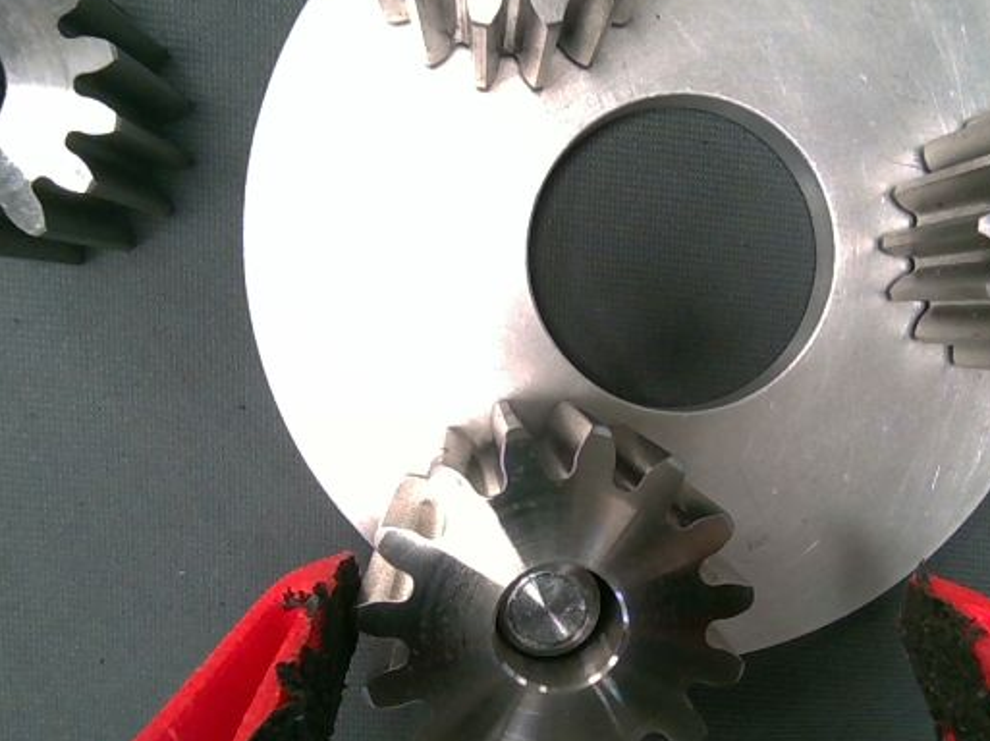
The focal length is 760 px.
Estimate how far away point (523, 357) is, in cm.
12.2
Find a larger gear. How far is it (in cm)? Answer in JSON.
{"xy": [554, 630], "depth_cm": 9.4}
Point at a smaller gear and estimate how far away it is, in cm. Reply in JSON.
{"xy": [24, 103], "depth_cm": 9.3}
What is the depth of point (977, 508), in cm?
14.6
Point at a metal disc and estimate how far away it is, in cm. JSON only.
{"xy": [381, 325], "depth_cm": 11.9}
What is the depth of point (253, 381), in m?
0.125
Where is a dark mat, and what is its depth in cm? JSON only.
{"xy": [110, 518], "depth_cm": 12.7}
